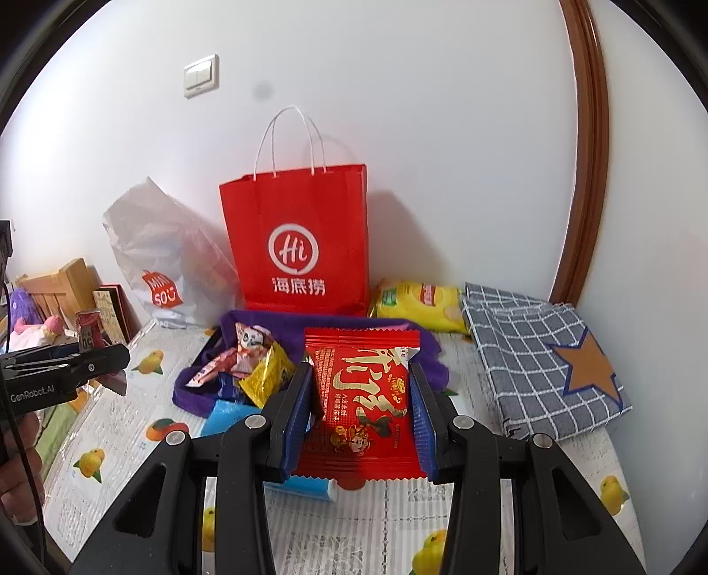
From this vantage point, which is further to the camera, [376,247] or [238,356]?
[376,247]

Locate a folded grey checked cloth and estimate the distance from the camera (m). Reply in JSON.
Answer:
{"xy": [540, 354], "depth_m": 0.383}

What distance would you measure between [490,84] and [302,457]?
1.906ft

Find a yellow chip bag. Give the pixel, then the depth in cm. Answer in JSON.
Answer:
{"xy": [416, 302], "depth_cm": 47.8}

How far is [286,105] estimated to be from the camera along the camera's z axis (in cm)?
39.2

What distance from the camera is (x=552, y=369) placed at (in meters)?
0.352

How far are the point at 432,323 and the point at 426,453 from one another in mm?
404

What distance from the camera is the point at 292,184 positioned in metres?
0.351

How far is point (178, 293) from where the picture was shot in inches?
16.59

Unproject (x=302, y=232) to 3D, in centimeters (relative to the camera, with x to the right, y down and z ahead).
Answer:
(-8.6, -10.2, 39.1)

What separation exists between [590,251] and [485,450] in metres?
0.600

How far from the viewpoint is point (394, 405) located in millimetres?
95

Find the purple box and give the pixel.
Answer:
[248, 320]

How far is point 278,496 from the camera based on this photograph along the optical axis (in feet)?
0.771

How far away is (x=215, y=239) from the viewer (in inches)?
21.08

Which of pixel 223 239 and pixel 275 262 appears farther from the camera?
pixel 223 239

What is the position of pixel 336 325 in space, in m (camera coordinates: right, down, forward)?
(-0.039, 0.041, 0.457)

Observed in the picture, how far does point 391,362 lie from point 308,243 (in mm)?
323

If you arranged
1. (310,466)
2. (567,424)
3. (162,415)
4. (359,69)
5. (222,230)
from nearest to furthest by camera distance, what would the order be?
1. (310,466)
2. (567,424)
3. (162,415)
4. (359,69)
5. (222,230)

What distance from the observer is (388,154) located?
1.429 ft
